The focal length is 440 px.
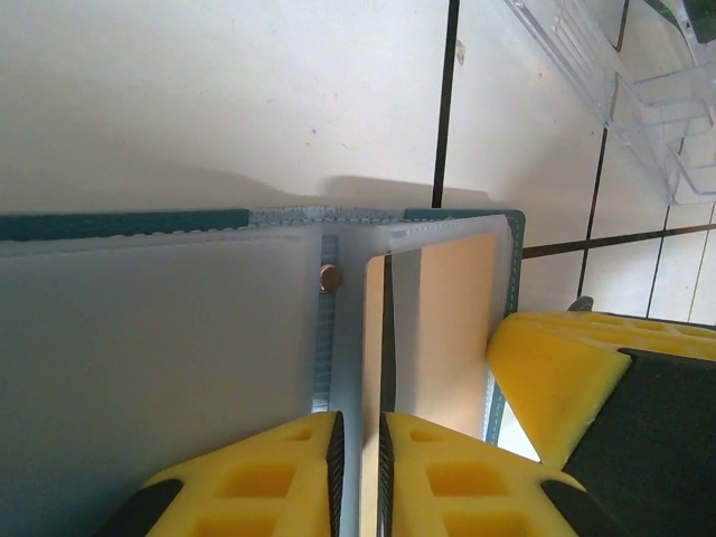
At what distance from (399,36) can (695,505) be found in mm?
121

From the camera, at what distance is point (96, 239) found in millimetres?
63

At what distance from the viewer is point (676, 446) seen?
95 mm

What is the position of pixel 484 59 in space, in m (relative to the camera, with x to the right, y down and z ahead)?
(0.035, -0.057, 0.120)

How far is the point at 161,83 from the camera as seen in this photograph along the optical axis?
0.070m

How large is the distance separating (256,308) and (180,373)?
16 mm

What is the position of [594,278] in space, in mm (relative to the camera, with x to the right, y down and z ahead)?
(107, 3, 197)

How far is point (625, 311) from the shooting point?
0.233 m

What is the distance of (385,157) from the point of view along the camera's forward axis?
4.07 inches

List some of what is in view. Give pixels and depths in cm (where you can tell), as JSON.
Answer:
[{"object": "yellowish credit card", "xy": [375, 337], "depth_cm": 9.4}, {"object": "card holder", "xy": [168, 368], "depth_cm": 6.8}, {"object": "clear plastic box", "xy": [628, 101]}, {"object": "white tiled counter", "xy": [225, 90], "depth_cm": 7.7}]

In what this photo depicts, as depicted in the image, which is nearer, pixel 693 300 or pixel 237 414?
pixel 237 414

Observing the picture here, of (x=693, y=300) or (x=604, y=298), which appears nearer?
(x=604, y=298)

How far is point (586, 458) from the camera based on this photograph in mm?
103

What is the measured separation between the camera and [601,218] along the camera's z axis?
18.9 centimetres

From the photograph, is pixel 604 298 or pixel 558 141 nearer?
pixel 558 141

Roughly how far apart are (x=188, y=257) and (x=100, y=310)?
1.4 centimetres

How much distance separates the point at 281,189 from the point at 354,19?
3.9 cm

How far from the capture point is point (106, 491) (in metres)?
0.065
